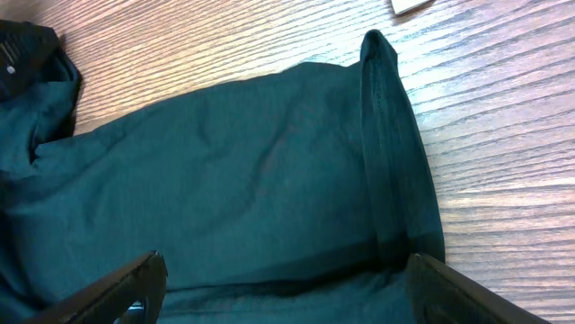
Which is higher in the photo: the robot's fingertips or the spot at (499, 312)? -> the robot's fingertips
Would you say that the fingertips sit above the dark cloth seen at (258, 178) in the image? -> no
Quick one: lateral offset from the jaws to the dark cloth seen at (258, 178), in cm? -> left: 2.3 cm
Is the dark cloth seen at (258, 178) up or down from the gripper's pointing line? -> down
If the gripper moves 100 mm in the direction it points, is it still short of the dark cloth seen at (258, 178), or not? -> yes
